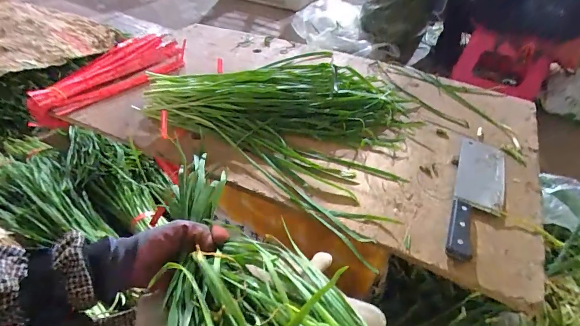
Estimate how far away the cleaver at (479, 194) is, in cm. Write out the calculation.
Endpoints: (484, 144), (468, 260)
Physical size ~ 17.9 cm
Apparent size = sqrt((484 - 468)**2 + (260 - 144)**2) = 117 px
Focal length ~ 340 px
Depth = focal length * physical size / apparent size = 340 * 17.9 / 117 = 52.0 cm
